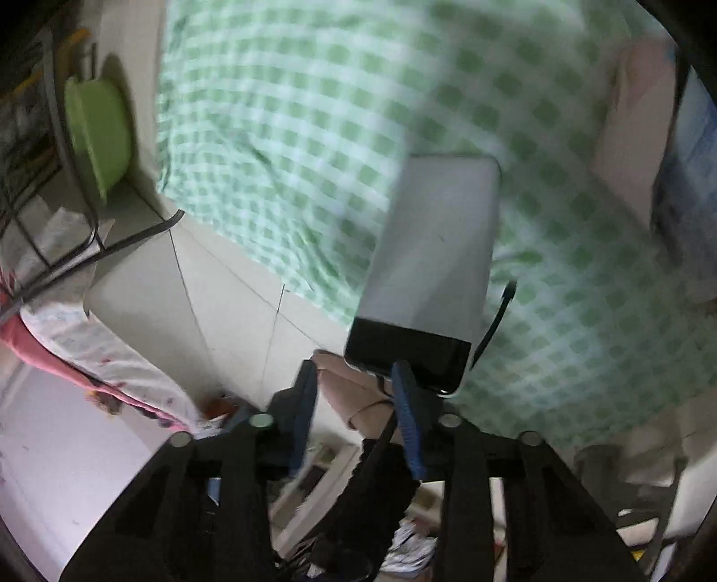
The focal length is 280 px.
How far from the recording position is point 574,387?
174mm

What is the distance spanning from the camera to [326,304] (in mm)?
293

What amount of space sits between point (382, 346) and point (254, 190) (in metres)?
0.197

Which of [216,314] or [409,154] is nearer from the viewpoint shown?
[409,154]

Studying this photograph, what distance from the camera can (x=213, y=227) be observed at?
12.85 inches

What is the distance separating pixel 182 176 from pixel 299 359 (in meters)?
0.359

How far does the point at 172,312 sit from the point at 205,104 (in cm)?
65.8

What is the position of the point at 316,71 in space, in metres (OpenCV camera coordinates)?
(-0.022, -0.147, 0.131)

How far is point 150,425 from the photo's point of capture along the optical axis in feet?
5.462

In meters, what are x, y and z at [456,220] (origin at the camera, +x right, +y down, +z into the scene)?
(0.049, -0.037, 0.118)

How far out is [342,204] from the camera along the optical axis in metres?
0.197

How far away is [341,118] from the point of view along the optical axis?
146 mm

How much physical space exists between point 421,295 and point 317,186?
0.127m

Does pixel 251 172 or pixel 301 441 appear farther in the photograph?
pixel 251 172

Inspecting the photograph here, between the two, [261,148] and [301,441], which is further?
[261,148]

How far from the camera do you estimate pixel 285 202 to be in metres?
0.226

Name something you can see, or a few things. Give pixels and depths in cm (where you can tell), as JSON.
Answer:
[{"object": "lime green bowl", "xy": [97, 130]}, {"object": "wire rack", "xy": [41, 179]}, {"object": "power bank", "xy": [430, 269], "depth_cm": 11.9}, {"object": "checked cloth", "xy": [291, 134], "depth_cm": 17.3}]

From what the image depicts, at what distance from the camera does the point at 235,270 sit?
395mm
